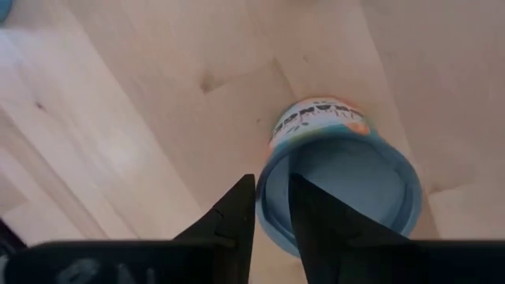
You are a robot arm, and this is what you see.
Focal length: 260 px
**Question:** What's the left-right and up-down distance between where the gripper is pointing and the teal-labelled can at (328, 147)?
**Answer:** right 0.023 m / up 0.013 m

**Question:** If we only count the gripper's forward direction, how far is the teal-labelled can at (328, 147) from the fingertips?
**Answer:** 0.010 m

